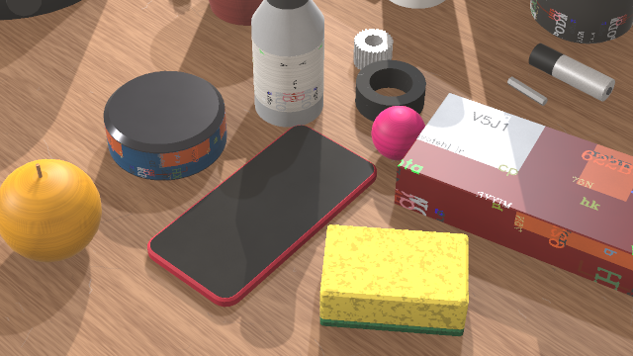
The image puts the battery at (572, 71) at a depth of 32.9 inches.
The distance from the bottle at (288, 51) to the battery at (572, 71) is 8.8 inches.
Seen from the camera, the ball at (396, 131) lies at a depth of 30.0 inches.
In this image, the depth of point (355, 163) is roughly 30.6 inches.
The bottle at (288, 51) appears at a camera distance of 30.1 inches.
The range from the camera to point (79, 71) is 33.7 inches.
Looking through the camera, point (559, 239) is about 27.7 inches away.
